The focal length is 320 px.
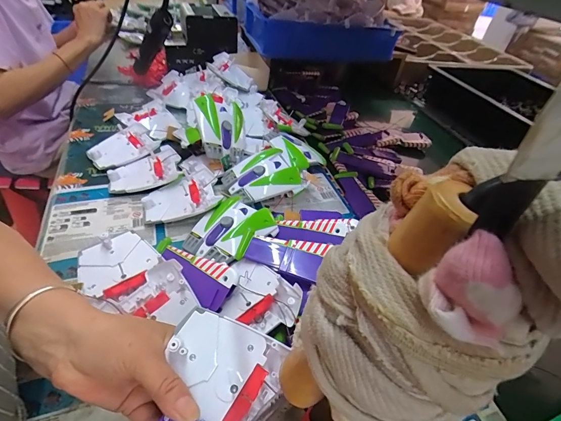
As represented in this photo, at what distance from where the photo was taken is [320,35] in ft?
2.398

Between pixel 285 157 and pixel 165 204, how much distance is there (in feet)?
0.665

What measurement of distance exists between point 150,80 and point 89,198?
1.383 ft

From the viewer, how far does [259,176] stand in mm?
486

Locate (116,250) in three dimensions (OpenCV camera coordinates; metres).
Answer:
(-0.197, 0.048, 0.381)

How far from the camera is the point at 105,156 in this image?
1.710 feet

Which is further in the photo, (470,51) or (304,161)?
(470,51)

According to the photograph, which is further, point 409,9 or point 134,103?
point 409,9

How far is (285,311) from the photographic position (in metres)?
0.330

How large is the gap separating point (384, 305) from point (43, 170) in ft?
3.341

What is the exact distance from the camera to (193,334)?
0.255 m

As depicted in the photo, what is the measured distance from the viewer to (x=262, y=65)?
2.531ft

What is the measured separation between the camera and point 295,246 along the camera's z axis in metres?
0.387

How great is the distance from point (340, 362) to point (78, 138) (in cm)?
64.7

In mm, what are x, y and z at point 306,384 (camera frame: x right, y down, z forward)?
(11, 71, 130)

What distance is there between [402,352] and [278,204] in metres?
0.435

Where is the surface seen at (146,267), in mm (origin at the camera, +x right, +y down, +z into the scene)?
(-156, 67, 368)

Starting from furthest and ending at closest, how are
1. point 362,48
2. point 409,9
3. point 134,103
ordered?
1. point 409,9
2. point 362,48
3. point 134,103

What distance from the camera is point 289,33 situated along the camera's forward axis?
81.6cm

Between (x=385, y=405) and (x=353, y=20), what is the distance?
0.805 meters

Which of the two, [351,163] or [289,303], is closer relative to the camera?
[289,303]

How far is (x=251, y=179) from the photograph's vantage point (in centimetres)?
48.3

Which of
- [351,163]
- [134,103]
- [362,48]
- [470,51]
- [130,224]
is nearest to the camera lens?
[130,224]
